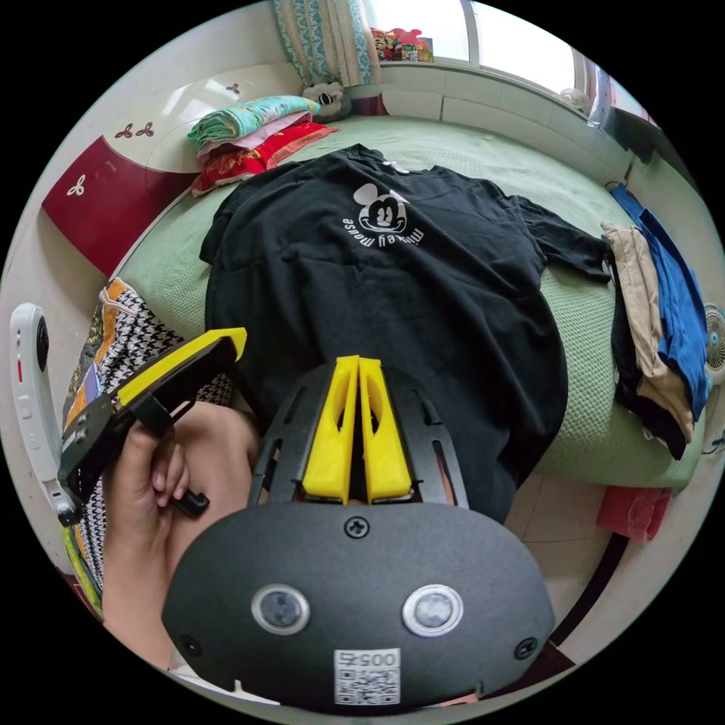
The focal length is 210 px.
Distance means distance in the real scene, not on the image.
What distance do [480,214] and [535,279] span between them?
0.536ft

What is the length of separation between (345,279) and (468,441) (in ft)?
0.768

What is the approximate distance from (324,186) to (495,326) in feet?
1.228

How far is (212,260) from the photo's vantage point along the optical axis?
29.6 centimetres

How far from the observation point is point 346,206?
0.949 ft

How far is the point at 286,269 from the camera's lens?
10.38 inches

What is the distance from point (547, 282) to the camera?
22.7cm

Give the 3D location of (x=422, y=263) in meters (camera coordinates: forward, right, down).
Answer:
(0.243, 0.072, -0.131)

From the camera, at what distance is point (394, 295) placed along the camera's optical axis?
242mm

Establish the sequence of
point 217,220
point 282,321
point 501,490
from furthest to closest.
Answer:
point 217,220, point 282,321, point 501,490

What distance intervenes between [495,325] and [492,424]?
107mm

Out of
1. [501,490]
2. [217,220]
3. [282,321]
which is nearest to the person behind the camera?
[501,490]

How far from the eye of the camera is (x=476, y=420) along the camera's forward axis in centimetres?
18.9

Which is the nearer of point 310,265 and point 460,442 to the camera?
point 460,442

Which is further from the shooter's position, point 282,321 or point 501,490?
point 282,321

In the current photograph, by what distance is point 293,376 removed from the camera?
0.779ft

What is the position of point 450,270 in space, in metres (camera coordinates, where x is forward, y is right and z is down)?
(0.245, 0.110, -0.125)

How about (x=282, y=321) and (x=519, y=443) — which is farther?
(x=282, y=321)

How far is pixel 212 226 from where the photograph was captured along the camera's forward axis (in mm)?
291

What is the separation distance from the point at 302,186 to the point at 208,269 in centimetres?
24.1

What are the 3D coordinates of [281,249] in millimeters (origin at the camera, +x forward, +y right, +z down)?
(271, -125, -174)

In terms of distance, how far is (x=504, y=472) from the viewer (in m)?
0.181

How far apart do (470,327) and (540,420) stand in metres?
0.130
